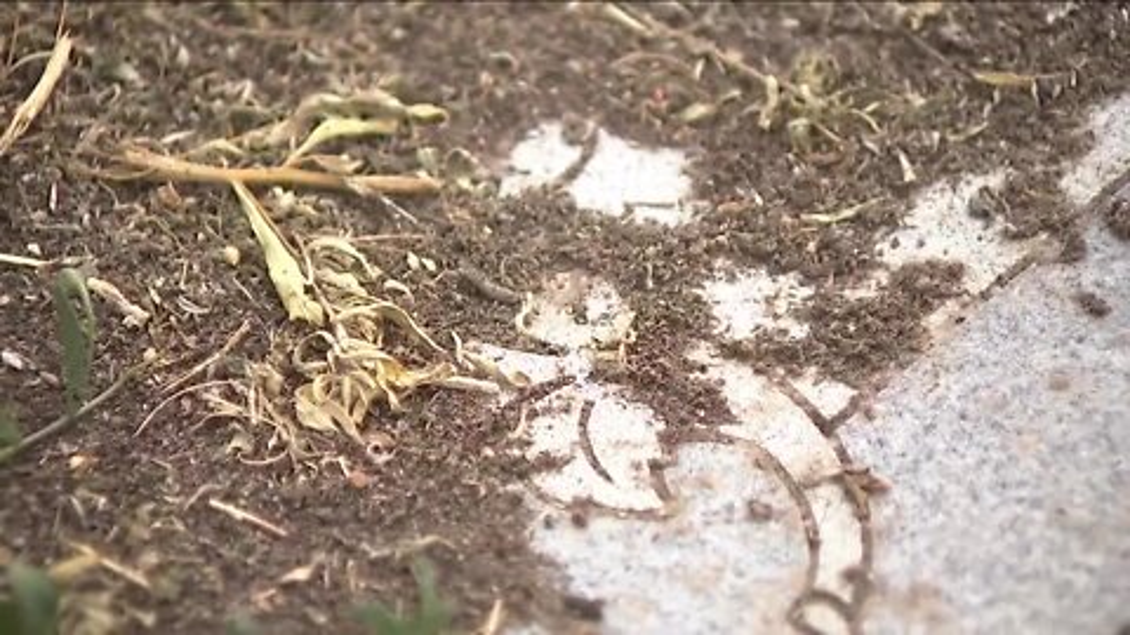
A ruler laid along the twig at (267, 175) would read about 10.8 centimeters.
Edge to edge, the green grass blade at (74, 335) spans 1.0 centimeters.
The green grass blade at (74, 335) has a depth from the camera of 66.7 centimeters.
